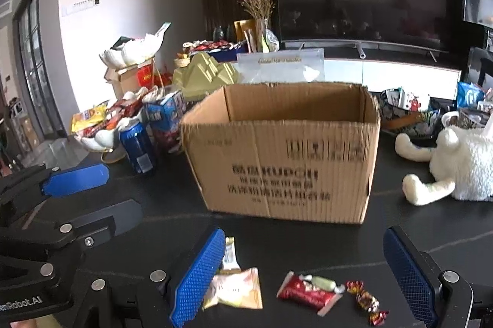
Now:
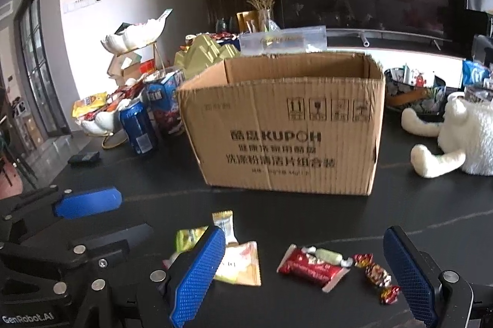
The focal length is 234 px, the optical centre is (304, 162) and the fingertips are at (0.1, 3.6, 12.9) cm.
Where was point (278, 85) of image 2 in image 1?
[278, 127]
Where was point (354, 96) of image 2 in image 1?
[350, 139]
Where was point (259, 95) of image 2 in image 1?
[260, 135]
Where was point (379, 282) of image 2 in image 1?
[368, 307]
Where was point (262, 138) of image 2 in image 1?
[262, 172]
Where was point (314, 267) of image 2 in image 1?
[310, 293]
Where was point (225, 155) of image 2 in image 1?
[227, 186]
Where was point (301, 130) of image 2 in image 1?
[299, 167]
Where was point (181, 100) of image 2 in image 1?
[183, 133]
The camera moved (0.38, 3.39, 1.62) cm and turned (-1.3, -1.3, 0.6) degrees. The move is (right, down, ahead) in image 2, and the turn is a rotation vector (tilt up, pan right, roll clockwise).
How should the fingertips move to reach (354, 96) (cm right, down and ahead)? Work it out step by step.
In image 1: (350, 139)
Lens distortion: too large to triangulate
Depth ≈ 20.4 cm
Right of the camera ≈ 4.6 cm
Down from the camera ≈ -6.0 cm
Offset = (right, down, depth) - fingertips = (4.6, -6.0, 20.4) - (0.1, 3.6, 12.9) = (4.5, -9.6, 7.5) cm
Between the fingers? no
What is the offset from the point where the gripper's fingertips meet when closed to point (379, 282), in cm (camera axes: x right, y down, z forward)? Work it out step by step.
In image 1: (368, 307)
Lens distortion: too large to triangulate
Depth ≈ 18.6 cm
Right of the camera ≈ 6.8 cm
Down from the camera ≈ 11.0 cm
Offset = (right, down, depth) - fingertips = (6.8, 11.0, 18.6) - (0.1, 3.6, 12.9) = (6.7, 7.4, 5.7) cm
Between the fingers? no
